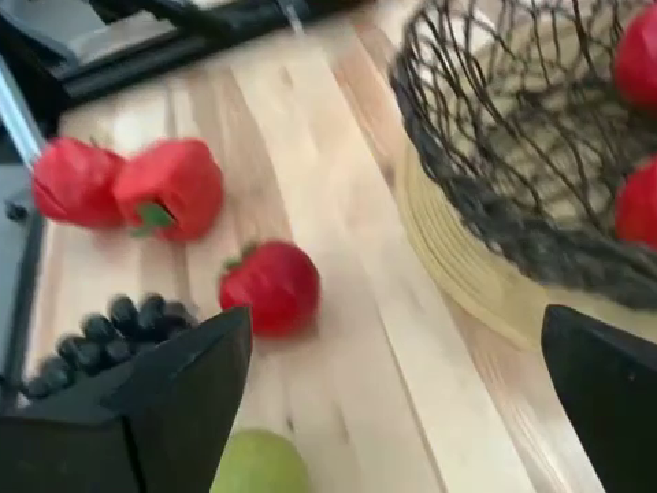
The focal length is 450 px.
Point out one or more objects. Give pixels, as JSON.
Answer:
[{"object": "basket", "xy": [530, 206]}]

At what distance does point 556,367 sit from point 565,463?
0.18 meters

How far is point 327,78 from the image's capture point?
18.53 inches

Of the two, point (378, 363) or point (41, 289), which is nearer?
point (378, 363)

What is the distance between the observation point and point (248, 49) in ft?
1.78

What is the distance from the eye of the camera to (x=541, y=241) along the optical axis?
19.7 centimetres

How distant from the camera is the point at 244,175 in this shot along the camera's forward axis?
422 millimetres

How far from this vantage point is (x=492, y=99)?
384mm

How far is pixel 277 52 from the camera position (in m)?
0.53

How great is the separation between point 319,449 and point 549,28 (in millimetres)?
405

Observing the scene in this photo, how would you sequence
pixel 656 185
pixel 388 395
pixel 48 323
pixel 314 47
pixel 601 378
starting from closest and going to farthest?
pixel 601 378, pixel 656 185, pixel 388 395, pixel 48 323, pixel 314 47

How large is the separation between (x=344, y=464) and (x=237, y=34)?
19.37 inches

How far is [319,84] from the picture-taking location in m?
0.47

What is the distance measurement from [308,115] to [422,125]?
0.713 feet

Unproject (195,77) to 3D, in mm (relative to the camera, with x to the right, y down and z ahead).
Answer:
(-157, -201, 540)

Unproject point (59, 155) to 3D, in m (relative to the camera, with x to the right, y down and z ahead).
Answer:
(-0.222, -0.075, 0.382)

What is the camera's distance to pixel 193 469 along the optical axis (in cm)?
8.0

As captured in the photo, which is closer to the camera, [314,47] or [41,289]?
[41,289]
